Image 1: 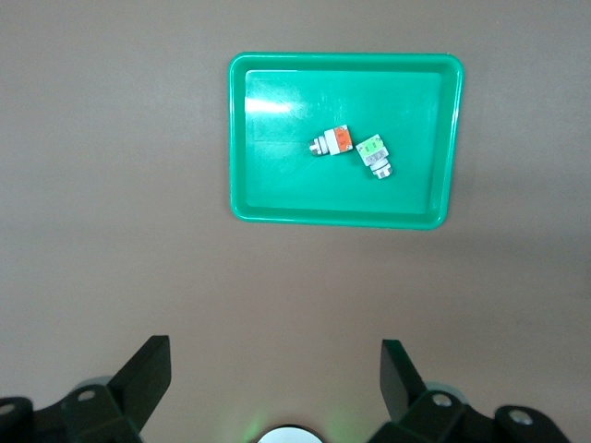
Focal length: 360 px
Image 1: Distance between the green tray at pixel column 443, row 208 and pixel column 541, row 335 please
297mm
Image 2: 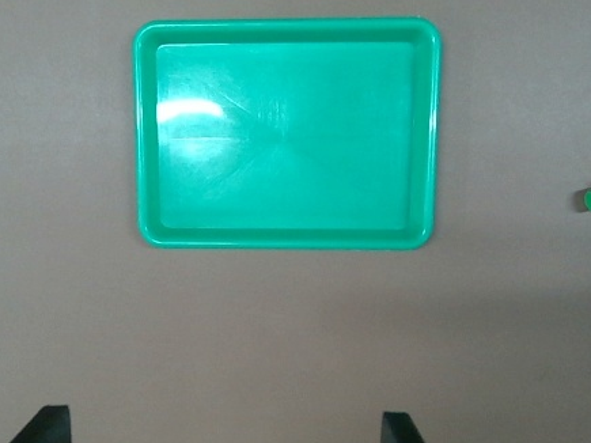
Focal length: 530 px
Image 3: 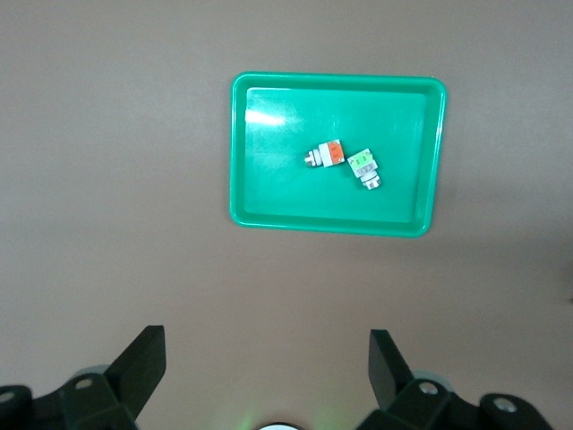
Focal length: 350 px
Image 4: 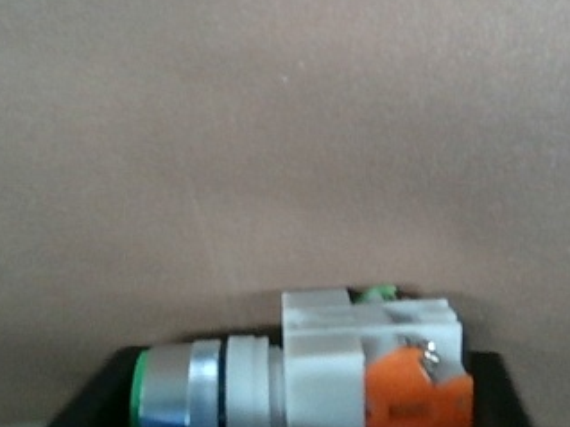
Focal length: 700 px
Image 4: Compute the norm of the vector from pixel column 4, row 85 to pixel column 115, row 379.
61mm
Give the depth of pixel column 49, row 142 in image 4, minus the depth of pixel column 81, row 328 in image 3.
-556mm
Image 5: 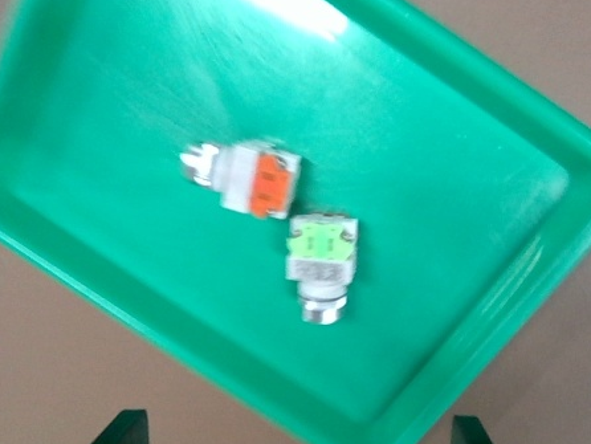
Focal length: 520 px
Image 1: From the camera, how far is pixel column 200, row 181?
592mm
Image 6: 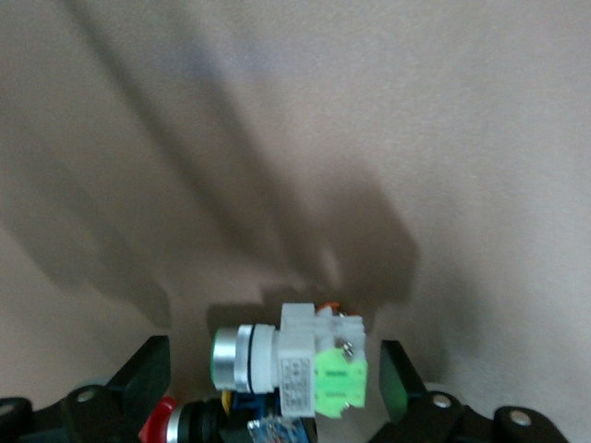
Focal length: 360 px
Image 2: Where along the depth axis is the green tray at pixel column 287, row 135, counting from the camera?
615mm
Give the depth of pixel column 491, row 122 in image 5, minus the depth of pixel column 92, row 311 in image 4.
133mm
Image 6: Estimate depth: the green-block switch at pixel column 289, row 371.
136mm
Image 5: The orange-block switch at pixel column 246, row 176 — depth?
290mm
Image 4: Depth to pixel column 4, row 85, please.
135mm
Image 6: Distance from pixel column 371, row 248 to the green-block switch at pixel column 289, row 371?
57mm
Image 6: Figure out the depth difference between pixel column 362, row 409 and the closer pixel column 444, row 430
92mm
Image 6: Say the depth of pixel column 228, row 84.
119mm
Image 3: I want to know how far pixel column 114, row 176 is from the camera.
624mm
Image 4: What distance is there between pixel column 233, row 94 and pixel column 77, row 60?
30mm
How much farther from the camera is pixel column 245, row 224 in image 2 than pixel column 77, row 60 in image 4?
492mm
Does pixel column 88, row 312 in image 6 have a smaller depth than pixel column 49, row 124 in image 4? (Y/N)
N
